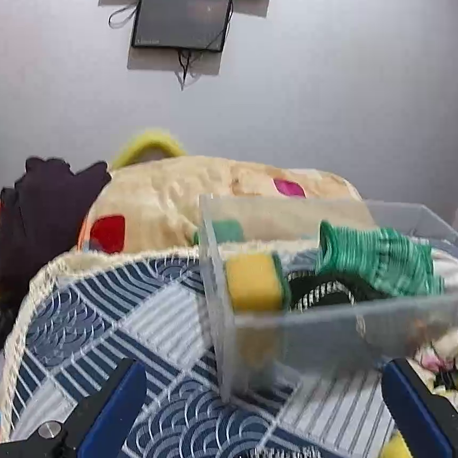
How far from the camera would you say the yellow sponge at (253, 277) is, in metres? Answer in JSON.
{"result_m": 0.171}
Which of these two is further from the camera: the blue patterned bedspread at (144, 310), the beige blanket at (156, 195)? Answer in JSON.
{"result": "beige blanket"}
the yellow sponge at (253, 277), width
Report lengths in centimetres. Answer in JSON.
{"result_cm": 2.9}
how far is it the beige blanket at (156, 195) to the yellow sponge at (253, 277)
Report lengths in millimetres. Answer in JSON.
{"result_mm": 567}
